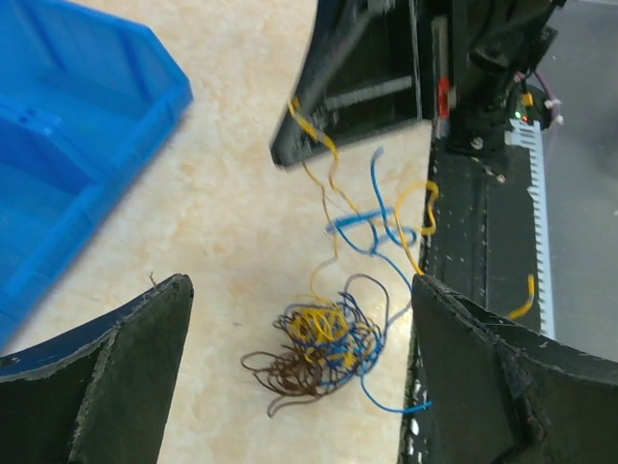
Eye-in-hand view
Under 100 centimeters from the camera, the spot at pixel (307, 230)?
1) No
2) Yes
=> 2
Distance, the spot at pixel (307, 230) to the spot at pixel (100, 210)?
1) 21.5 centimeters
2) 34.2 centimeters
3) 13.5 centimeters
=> 1
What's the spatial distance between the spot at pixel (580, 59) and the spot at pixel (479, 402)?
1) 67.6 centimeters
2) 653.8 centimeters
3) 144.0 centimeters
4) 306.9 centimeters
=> 1
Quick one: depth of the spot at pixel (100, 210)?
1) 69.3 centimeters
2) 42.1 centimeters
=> 2
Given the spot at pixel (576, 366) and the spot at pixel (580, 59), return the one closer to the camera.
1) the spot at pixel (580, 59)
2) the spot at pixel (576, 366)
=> 2
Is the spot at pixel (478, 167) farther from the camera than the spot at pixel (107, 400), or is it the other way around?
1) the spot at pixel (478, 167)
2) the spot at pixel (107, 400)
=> 1
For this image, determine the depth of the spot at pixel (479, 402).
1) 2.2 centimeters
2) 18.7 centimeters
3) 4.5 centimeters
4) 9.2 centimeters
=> 4
